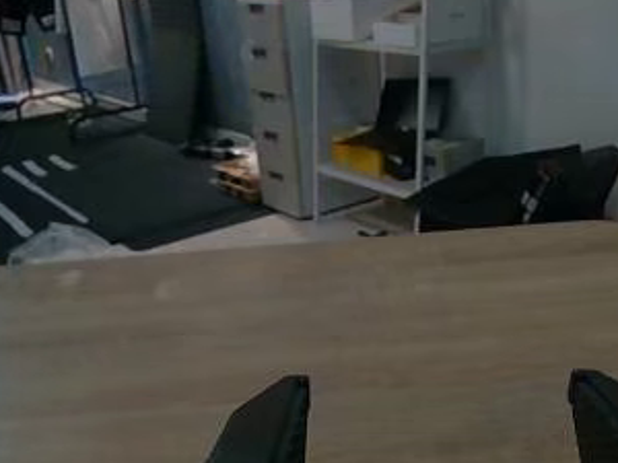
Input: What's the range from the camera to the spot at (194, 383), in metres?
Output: About 0.464 metres.
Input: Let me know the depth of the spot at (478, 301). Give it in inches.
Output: Depth: 21.0 inches.
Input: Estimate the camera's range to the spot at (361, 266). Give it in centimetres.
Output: Depth: 60.1 centimetres.
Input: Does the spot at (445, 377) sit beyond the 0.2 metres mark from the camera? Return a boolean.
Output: True
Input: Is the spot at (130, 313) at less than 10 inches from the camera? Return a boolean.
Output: False
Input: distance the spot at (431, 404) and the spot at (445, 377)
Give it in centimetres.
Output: roughly 2.9 centimetres
